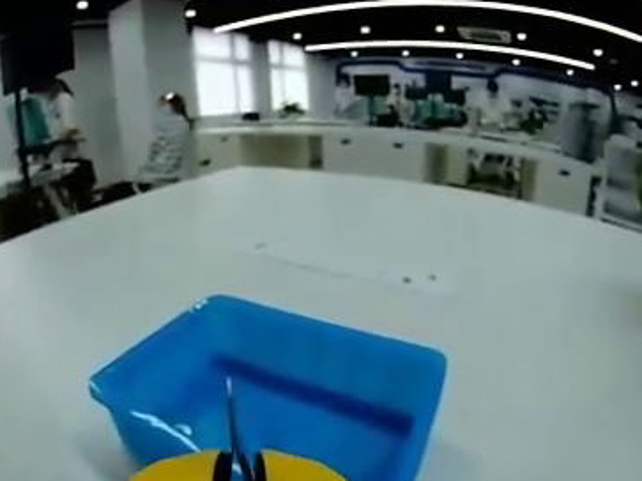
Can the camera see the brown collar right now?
no

